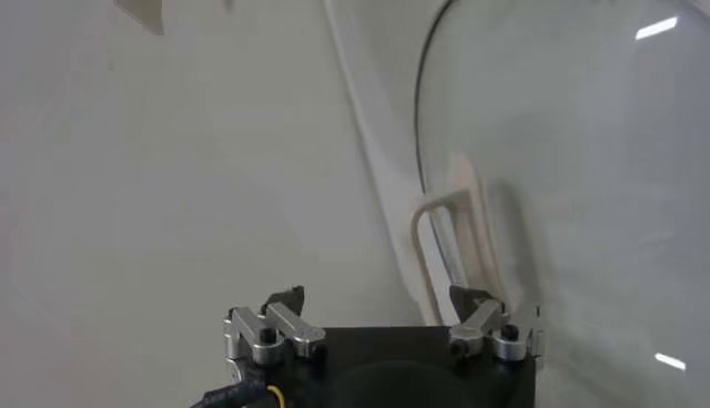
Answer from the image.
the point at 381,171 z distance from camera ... 52.9 centimeters
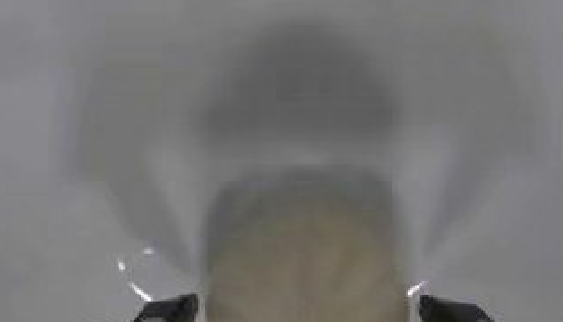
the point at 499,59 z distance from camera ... 24.9 centimeters
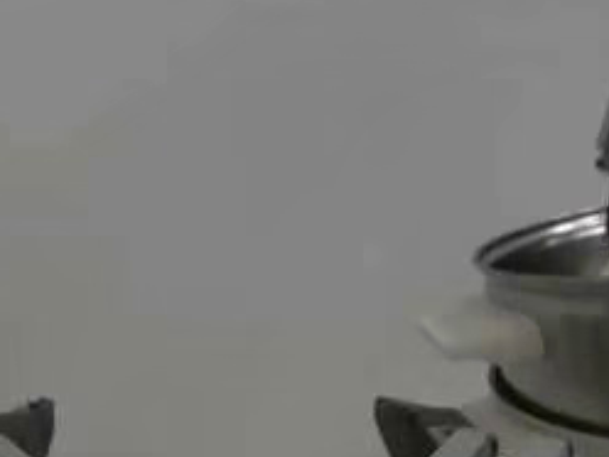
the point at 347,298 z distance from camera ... 74.9 centimeters
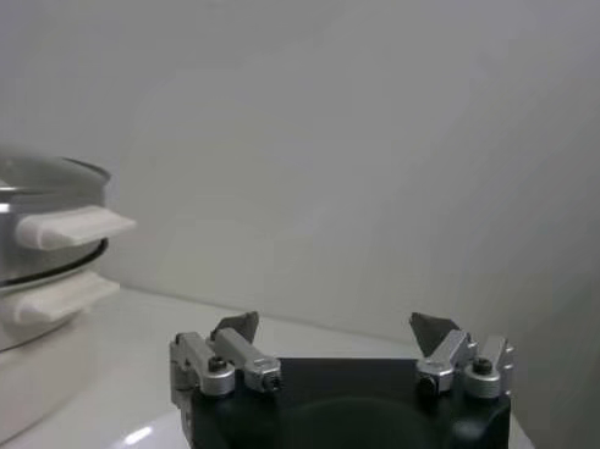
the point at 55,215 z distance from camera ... 32.0 centimeters
